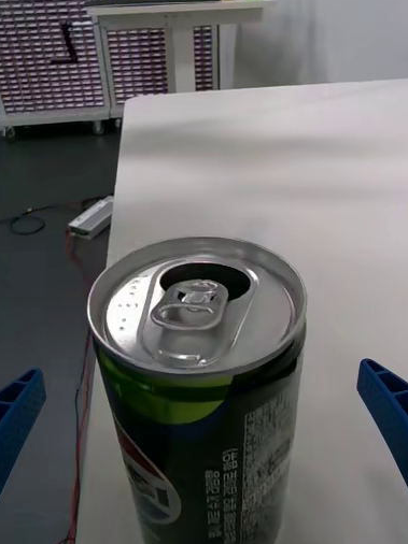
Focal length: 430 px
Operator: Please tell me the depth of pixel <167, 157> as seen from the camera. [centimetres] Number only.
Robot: 47.5
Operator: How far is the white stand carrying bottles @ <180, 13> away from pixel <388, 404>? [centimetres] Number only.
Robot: 149.8
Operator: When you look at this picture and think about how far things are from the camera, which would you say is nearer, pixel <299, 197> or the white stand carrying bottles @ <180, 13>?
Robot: pixel <299, 197>
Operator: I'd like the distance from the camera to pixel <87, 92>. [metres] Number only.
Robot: 3.256
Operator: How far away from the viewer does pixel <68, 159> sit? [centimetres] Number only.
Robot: 287.3
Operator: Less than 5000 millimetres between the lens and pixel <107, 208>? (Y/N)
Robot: Y
